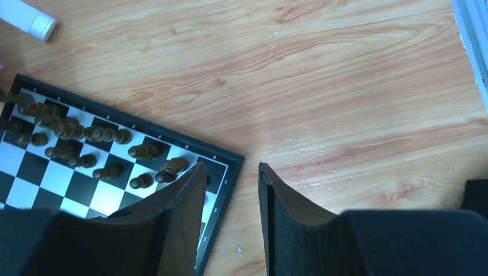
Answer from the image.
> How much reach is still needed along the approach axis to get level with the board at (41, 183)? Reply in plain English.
Something like 2.1 inches.
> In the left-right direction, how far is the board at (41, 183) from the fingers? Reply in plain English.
Looks like 8.6 inches to the left.
